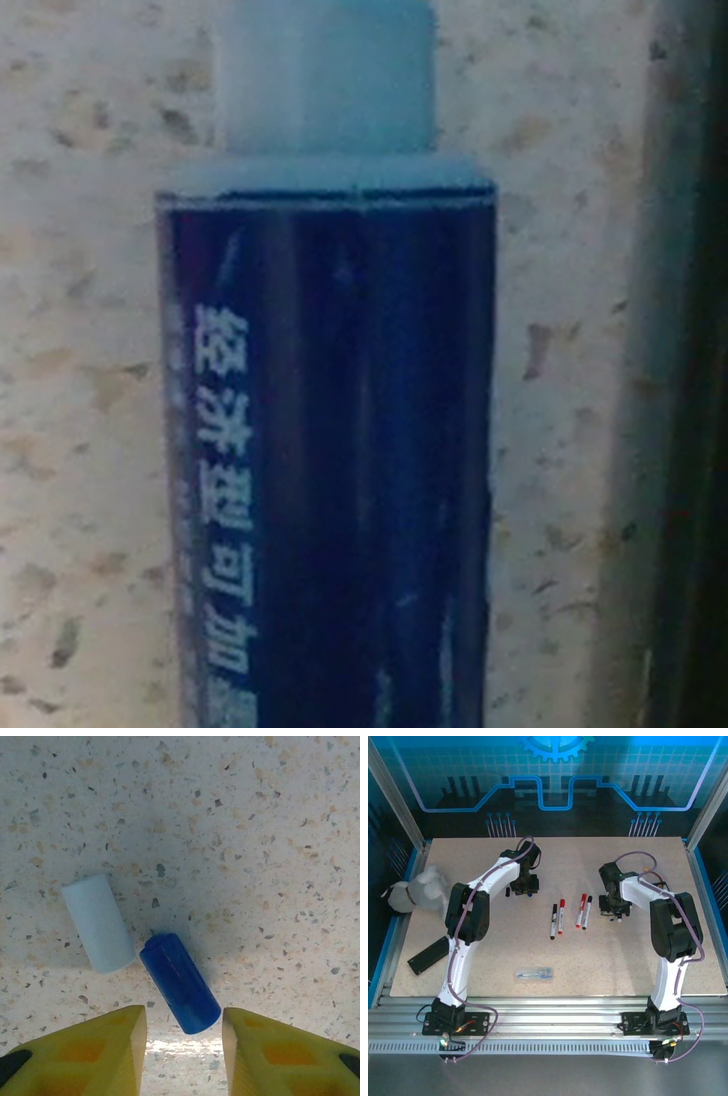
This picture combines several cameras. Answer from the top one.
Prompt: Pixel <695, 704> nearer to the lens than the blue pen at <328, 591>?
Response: No

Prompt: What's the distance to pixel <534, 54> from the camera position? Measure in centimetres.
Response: 9.2

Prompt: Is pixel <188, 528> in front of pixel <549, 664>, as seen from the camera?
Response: Yes

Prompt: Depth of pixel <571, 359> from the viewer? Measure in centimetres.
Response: 9.6

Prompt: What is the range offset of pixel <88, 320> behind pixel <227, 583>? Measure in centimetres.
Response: 3.3

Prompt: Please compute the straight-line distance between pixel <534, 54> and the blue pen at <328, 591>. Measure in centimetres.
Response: 5.2

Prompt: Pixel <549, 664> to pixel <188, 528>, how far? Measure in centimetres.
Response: 5.1

